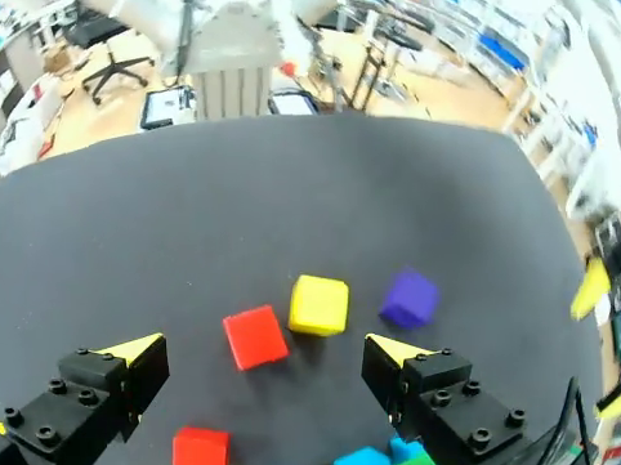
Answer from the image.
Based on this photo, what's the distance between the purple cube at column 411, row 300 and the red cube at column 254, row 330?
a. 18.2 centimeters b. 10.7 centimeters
b.
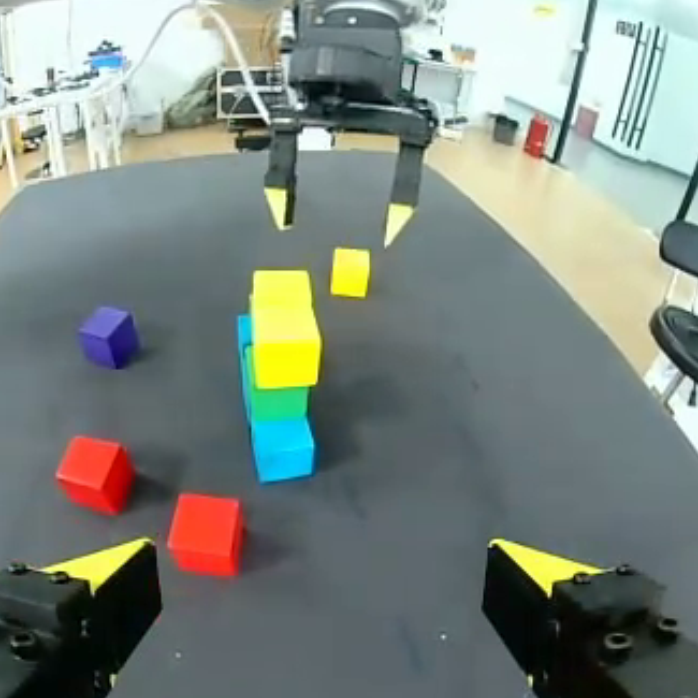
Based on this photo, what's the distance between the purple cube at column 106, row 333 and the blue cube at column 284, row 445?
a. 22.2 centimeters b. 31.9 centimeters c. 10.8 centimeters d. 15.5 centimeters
d.
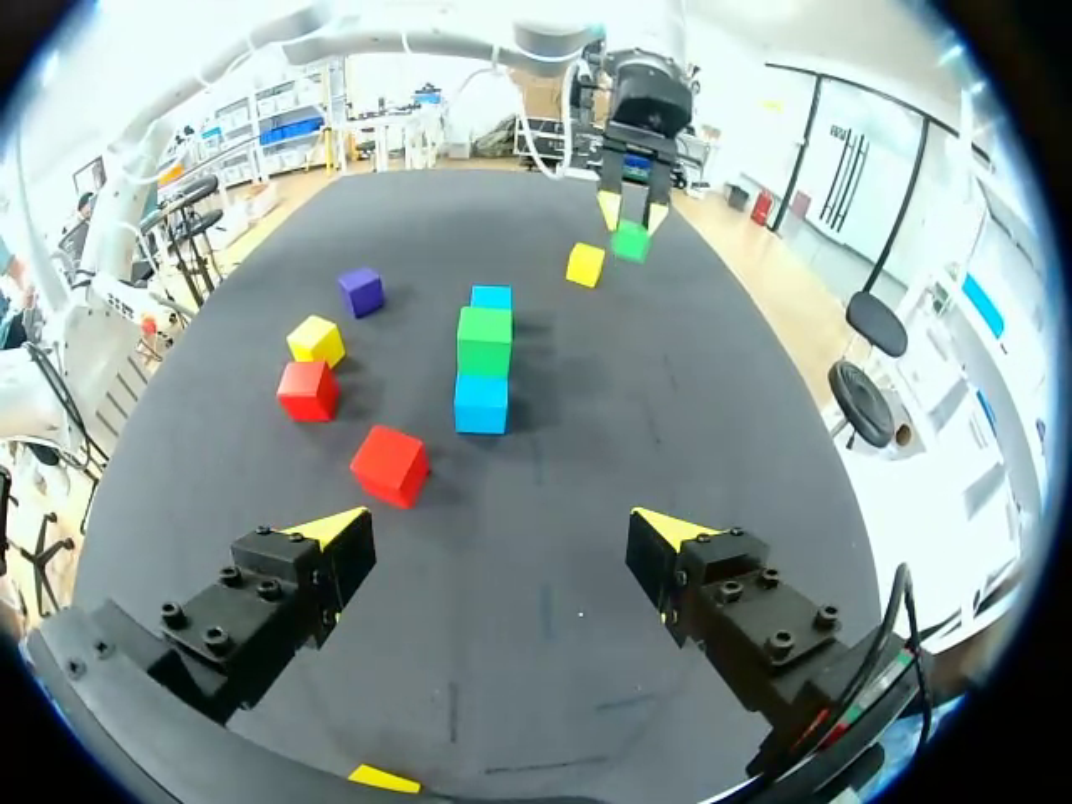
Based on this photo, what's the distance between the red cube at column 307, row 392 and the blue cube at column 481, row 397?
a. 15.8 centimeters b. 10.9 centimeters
b.
